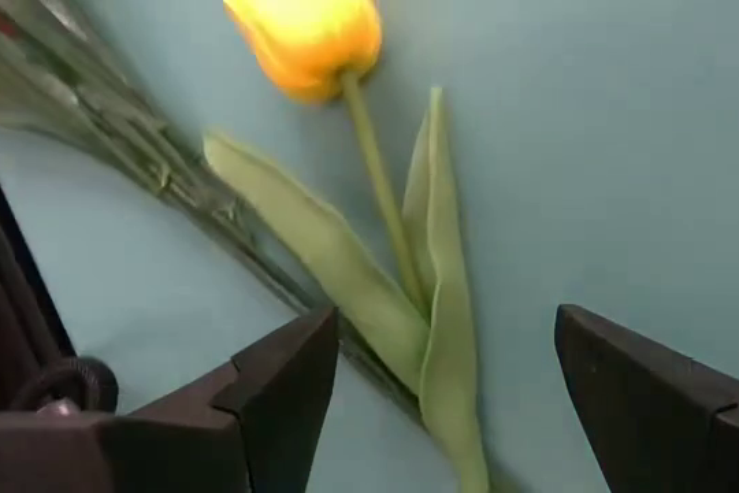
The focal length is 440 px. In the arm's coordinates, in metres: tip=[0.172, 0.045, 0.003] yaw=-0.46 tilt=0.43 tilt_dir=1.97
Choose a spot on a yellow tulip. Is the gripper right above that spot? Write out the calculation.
Yellow tulip: at (307, 40)
Where the gripper would land: (461, 320)
Error right in the picture ≈ -0.032 m
Error up in the picture ≈ 0.069 m
Picture right, in the arm's axes = (cos(yaw), sin(yaw)) = (cos(-0.46), sin(-0.46)) = (0.896, -0.444)
Picture up, in the arm's axes = (-sin(yaw), cos(yaw)) = (0.444, 0.896)
Move = error right × picture right + error up × picture up = -0.032 × (0.896, -0.444) + 0.069 × (0.444, 0.896) = (0.002, 0.076) m
Target = tip + move = (0.172, 0.045) + (0.002, 0.076) = (0.174, 0.121) m
Distance to move = √(0.002² + 0.076²) = 0.076 m
Lined up (within 0.02 m)? 0.076 ≥ 0.02, so no
